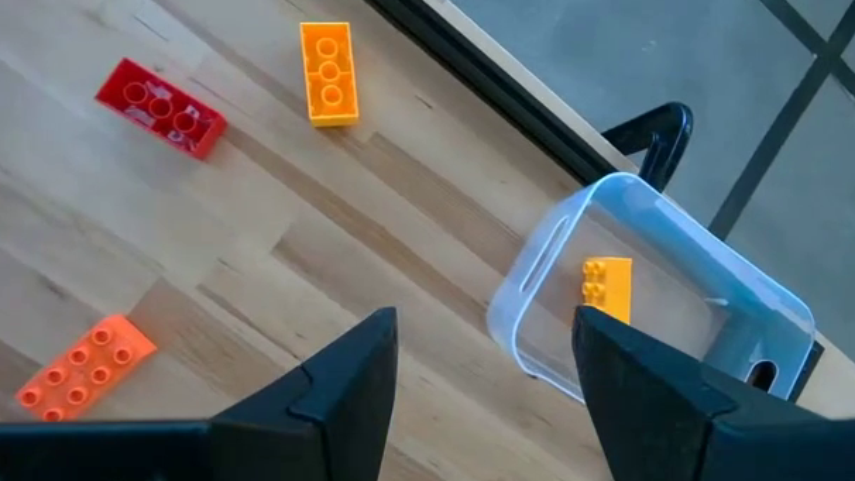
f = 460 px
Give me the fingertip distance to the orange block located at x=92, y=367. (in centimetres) About 27.4 centimetres
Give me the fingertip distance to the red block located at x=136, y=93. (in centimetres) About 28.4 centimetres
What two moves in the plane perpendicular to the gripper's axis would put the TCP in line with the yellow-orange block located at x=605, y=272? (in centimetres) 10.3 centimetres to the right and 7.5 centimetres down
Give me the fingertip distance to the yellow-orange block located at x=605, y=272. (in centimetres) About 24.2 centimetres
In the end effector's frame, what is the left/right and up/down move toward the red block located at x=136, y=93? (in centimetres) 20.0 centimetres to the left and 4.8 centimetres up
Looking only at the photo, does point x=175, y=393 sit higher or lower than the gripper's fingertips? Lower
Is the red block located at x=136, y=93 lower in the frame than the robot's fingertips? No
